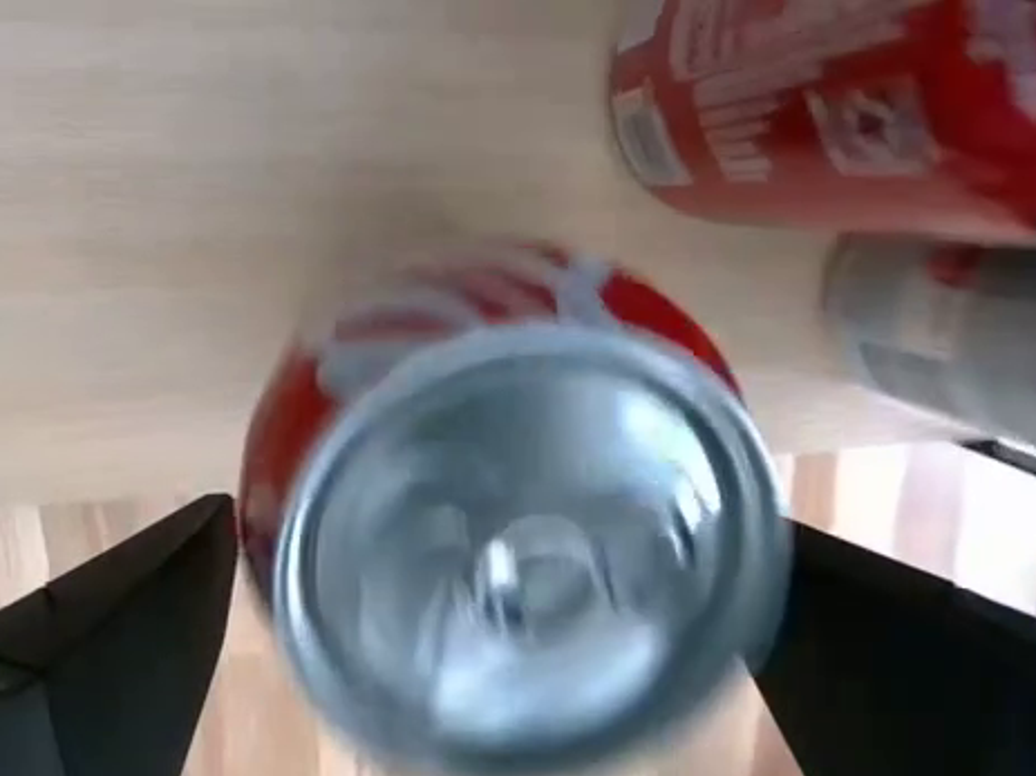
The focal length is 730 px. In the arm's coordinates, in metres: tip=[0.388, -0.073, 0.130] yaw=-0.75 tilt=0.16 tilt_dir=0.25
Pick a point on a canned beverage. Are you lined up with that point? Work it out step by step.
Canned beverage: at (509, 524)
Spot straight below the gripper: (490, 523)
Error right in the image ~ -0.002 m
Error up in the image ~ 0.011 m
Image right, in the arm's axes = (cos(yaw), sin(yaw)) = (cos(-0.75), sin(-0.75)) = (0.732, -0.682)
Image up, in the arm's axes = (-sin(yaw), cos(yaw)) = (0.682, 0.732)
Move = error right * image right + error up * image up = -0.002 * (0.732, -0.682) + 0.011 * (0.682, 0.732) = (0.006, 0.009) m
Target = tip + move = (0.388, -0.073) + (0.006, 0.009) = (0.394, -0.064) m
Distance to move = sqrt(0.006**2 + 0.009**2) = 0.011 m
Lined up (within 0.02 m)? 0.011 < 0.02, so yes
